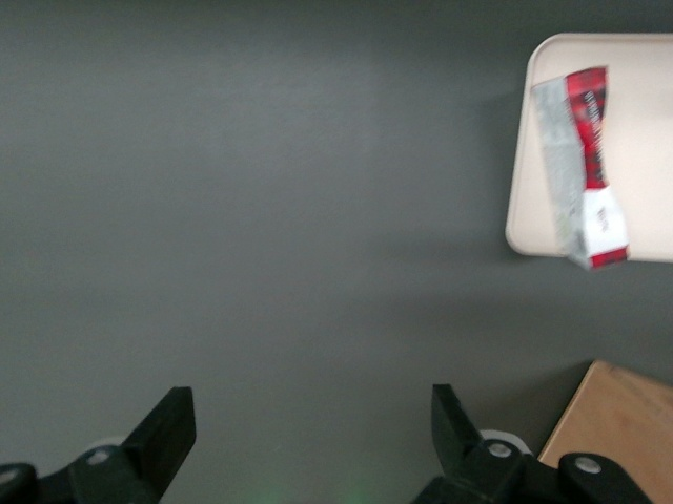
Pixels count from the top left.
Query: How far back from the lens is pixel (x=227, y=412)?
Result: Approximately 66.2 centimeters.
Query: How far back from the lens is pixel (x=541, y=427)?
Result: Approximately 62.3 centimeters.
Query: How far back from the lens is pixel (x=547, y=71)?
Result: Approximately 49.7 centimeters.
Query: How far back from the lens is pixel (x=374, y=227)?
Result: Approximately 56.4 centimeters.
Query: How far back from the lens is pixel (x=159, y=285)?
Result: Approximately 61.4 centimeters.
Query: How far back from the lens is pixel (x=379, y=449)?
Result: Approximately 65.6 centimeters.
